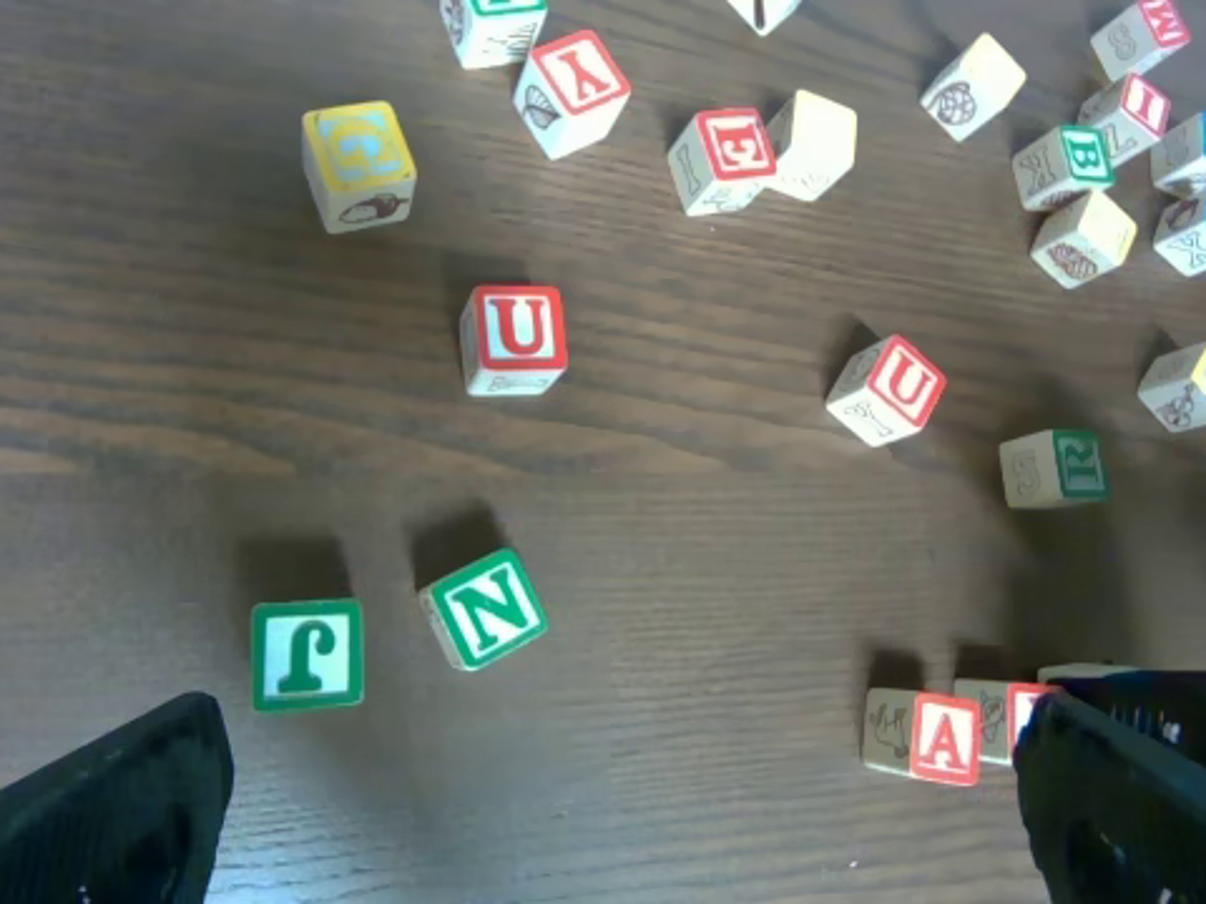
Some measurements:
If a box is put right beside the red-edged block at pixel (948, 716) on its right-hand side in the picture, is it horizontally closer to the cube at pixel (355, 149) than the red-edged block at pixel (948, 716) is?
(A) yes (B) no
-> (B) no
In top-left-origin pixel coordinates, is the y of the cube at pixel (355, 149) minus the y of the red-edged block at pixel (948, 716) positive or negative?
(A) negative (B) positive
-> (A) negative
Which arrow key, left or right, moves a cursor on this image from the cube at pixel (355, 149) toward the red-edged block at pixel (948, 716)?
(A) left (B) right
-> (B) right
